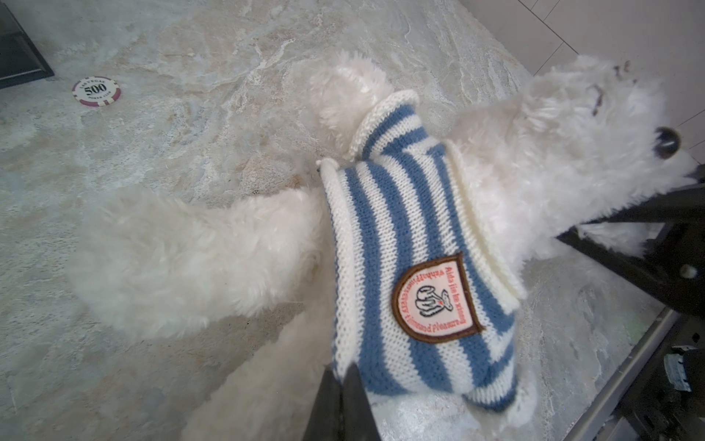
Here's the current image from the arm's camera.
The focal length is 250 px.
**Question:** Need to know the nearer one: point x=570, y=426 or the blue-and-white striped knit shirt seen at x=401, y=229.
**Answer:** blue-and-white striped knit shirt seen at x=401, y=229

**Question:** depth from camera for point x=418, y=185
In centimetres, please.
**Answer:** 11.9

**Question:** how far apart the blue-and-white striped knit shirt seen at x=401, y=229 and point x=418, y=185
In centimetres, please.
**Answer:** 2.4

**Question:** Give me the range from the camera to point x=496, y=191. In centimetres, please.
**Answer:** 12.5

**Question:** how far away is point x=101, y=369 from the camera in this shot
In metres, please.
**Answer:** 0.172

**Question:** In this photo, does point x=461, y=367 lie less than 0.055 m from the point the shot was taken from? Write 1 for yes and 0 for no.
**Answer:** 0

